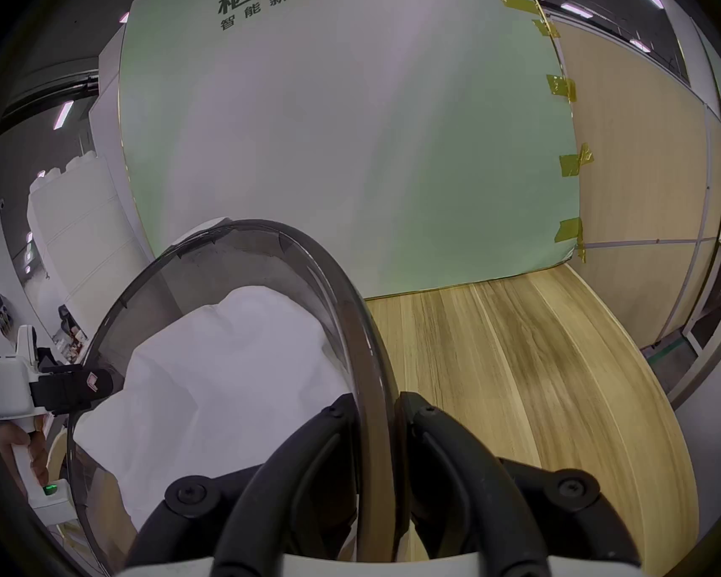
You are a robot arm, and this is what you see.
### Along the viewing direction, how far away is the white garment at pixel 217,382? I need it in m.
0.18 m or so.

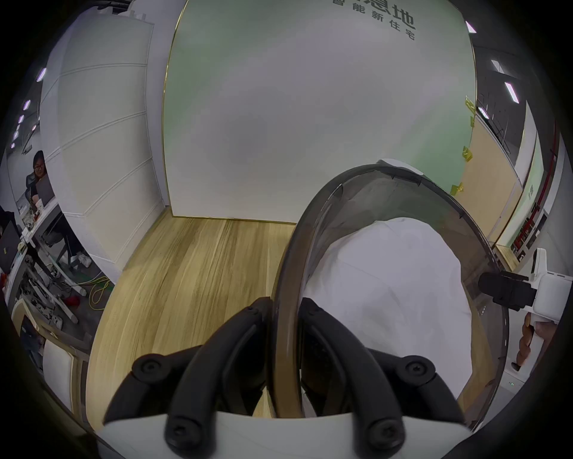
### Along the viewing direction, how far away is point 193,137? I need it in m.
0.37 m or so.

